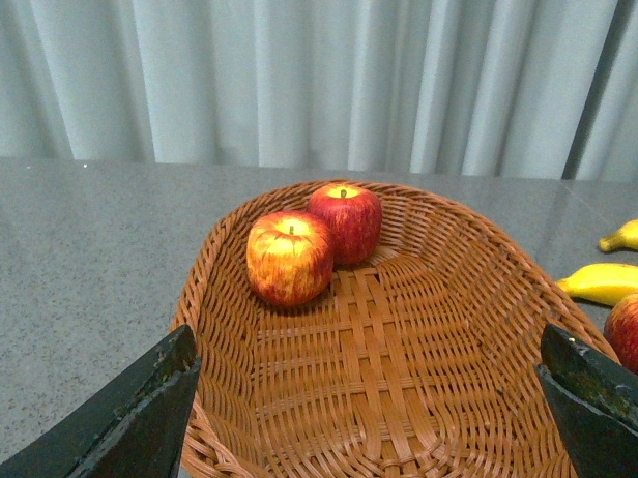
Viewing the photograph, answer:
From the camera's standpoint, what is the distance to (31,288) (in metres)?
0.364

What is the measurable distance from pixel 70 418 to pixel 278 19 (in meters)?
0.590

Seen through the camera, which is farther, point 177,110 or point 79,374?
point 177,110

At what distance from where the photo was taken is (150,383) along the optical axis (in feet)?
0.251

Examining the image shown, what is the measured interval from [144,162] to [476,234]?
1.725 ft

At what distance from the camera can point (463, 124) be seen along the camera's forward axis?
0.646 metres

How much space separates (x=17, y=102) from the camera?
0.642m

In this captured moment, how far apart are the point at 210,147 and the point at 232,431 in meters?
0.549

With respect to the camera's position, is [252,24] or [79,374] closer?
[79,374]

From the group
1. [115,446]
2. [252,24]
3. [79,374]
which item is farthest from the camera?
[252,24]

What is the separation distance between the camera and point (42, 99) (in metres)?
0.660

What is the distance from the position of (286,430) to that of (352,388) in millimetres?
50

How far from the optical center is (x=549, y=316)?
255 millimetres

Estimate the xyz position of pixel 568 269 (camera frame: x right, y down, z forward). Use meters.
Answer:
(0.253, 0.031, 0.413)

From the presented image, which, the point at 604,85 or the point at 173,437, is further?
the point at 604,85

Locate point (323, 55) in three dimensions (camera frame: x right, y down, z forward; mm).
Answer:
(7, -274, 618)

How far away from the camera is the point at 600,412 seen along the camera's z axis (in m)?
0.076

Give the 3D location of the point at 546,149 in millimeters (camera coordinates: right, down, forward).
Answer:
(353, -139, 635)

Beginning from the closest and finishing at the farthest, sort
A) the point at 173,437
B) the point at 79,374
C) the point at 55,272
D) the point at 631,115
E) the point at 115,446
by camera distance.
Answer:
the point at 115,446 → the point at 173,437 → the point at 79,374 → the point at 55,272 → the point at 631,115

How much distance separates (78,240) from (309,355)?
303 millimetres

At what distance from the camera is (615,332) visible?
0.898 ft

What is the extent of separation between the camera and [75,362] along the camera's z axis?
29.0 cm

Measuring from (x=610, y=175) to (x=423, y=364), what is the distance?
0.594 m
